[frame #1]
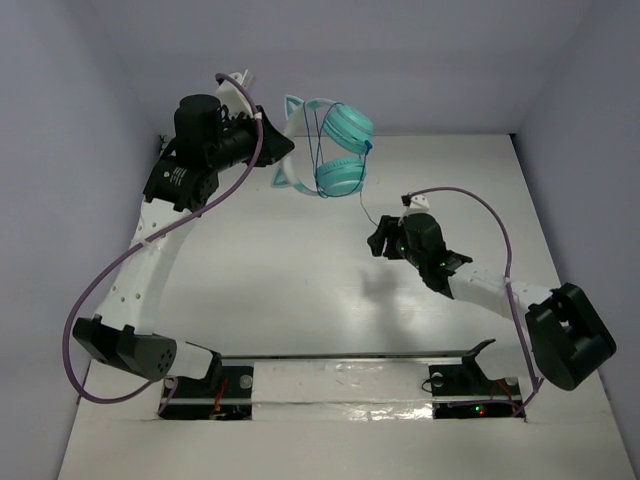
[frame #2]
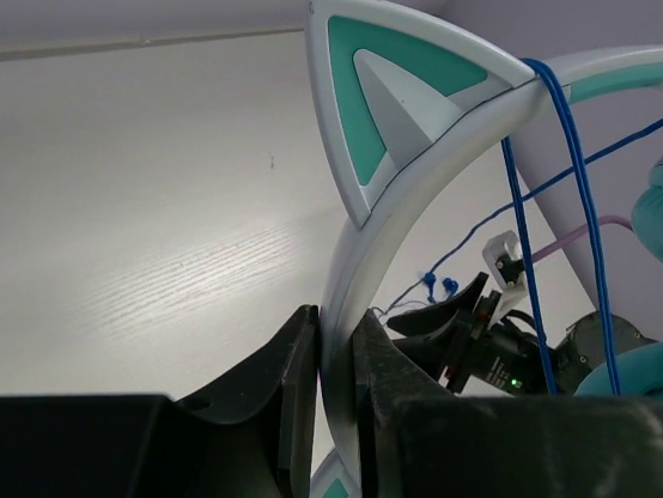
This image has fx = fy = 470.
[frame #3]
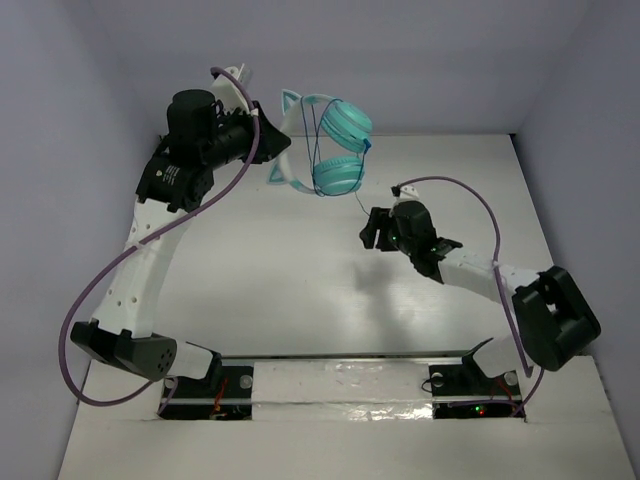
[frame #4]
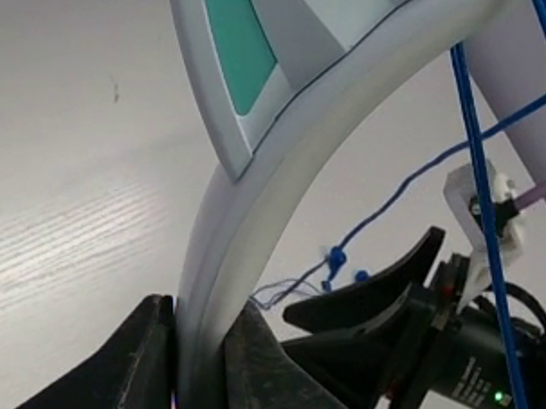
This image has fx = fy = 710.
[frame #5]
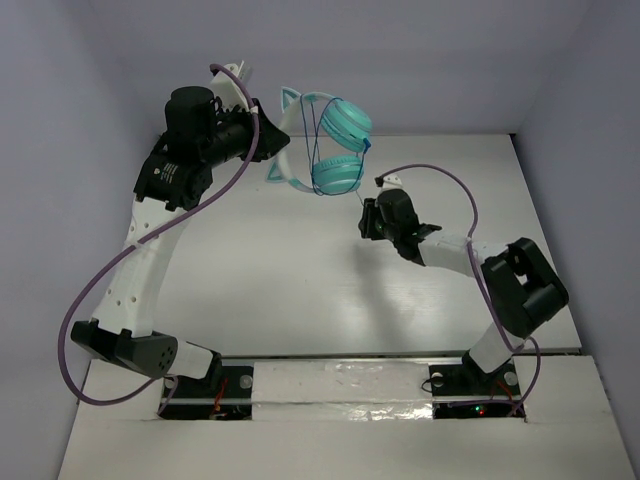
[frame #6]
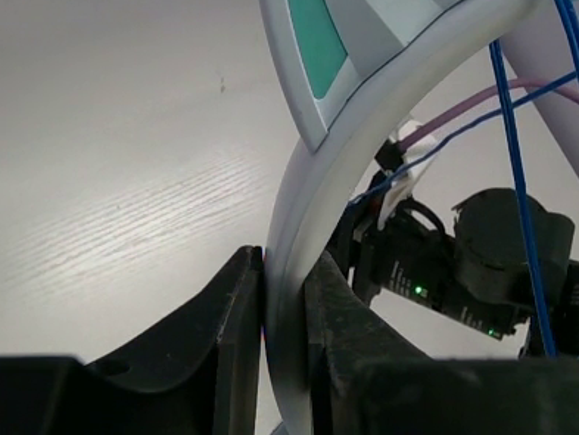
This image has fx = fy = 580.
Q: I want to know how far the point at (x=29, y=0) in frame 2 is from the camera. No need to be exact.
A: Approximately 495 mm
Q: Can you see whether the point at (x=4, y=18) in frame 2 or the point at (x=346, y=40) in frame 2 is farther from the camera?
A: The point at (x=4, y=18) in frame 2
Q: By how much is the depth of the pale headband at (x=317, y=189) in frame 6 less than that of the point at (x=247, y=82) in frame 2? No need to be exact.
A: 535 mm
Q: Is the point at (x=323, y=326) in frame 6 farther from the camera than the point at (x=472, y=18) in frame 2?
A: No
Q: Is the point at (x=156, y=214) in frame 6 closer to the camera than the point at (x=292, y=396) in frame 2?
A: No
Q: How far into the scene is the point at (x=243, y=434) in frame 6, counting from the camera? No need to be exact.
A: Approximately 104 mm
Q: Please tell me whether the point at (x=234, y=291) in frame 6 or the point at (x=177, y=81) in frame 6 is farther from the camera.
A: The point at (x=177, y=81) in frame 6
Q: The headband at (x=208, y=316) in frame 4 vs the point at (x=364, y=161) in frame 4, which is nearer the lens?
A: The headband at (x=208, y=316) in frame 4
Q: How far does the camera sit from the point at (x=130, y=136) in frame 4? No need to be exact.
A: Approximately 617 mm
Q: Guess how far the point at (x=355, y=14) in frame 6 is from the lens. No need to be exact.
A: Approximately 106 mm
